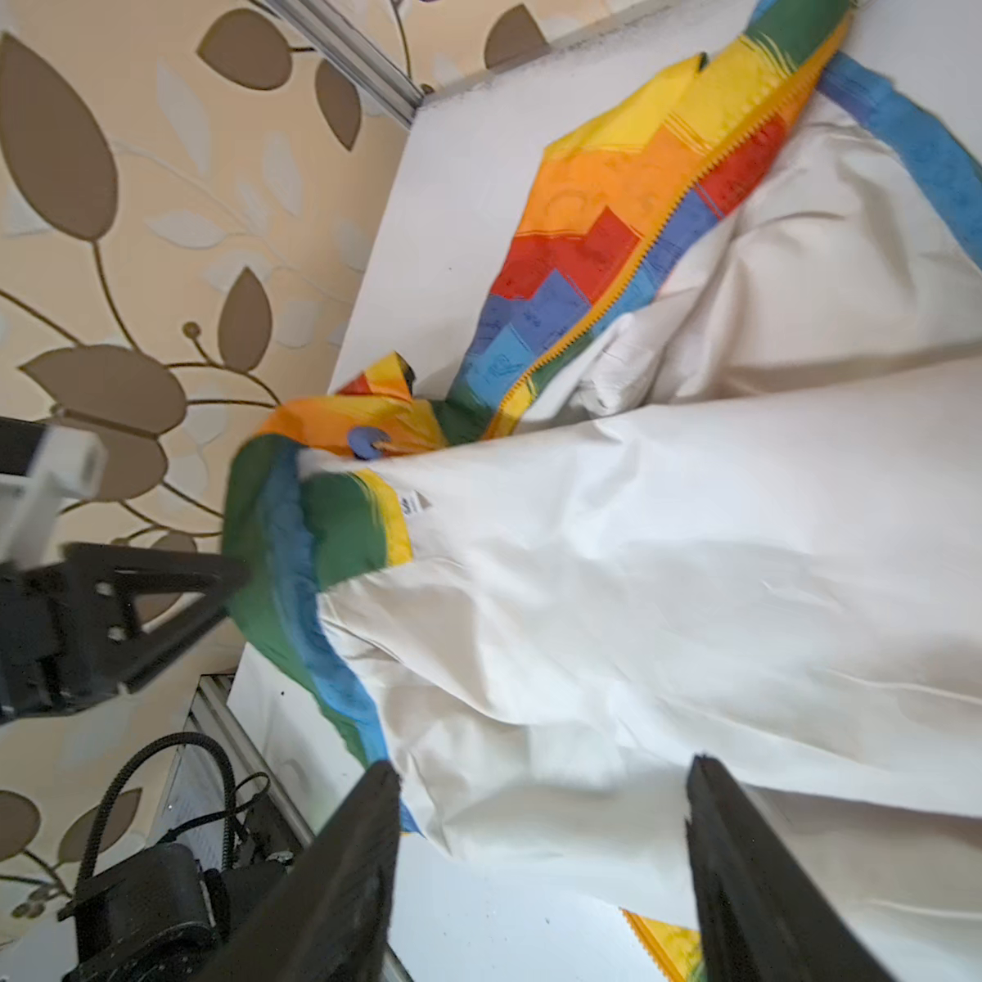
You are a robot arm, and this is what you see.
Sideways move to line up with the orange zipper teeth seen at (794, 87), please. Right 14.4 centimetres
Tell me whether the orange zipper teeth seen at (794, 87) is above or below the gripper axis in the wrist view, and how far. Up 13.2 centimetres
